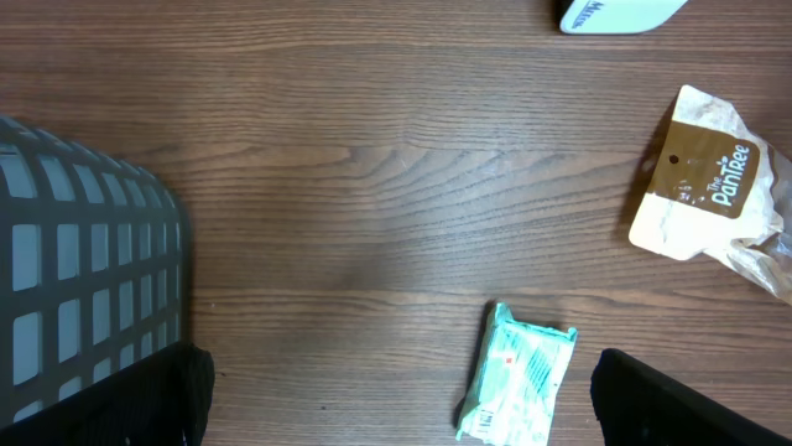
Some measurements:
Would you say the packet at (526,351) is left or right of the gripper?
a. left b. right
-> b
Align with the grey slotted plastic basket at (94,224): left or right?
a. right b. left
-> b
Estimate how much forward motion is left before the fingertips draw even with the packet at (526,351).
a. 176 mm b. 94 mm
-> a
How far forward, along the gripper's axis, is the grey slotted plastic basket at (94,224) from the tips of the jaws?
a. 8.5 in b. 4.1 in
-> b
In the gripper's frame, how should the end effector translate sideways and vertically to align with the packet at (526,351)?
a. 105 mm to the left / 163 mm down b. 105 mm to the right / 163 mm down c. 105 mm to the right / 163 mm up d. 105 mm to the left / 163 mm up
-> b
